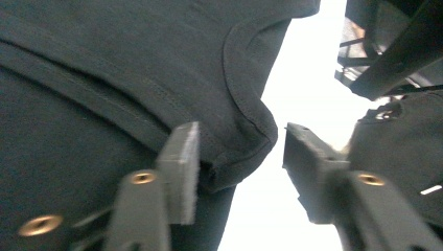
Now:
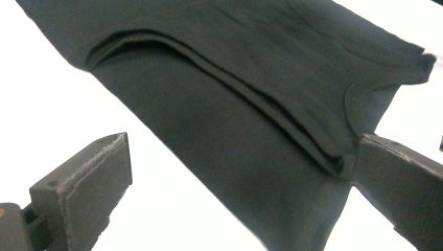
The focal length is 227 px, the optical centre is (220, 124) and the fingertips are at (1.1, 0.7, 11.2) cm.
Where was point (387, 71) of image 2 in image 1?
[275, 2]
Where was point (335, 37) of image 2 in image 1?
out of view
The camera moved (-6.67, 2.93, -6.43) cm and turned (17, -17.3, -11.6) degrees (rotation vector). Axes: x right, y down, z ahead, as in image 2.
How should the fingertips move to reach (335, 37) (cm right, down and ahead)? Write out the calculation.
Same point in image 1: out of view, so can't triangulate
Estimated depth ≈ 28.9 cm
Right of the camera ≈ 14.9 cm
Down from the camera ≈ -11.3 cm
Offset = (right, down, depth) - fingertips = (14.9, -11.3, 28.9) - (1.1, 0.7, 11.2) = (13.8, -12.0, 17.7) cm
Between the fingers? no
